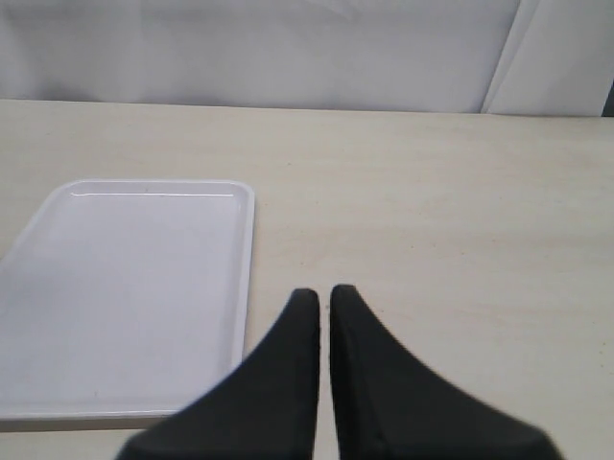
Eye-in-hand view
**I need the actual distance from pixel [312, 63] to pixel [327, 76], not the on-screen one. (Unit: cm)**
2.8 cm

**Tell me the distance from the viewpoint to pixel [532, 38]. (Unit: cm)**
61.1 cm

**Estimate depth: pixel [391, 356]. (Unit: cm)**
8.1 cm

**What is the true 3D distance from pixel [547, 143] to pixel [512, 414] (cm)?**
42.9 cm

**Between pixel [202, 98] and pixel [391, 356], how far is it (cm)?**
66.4 cm

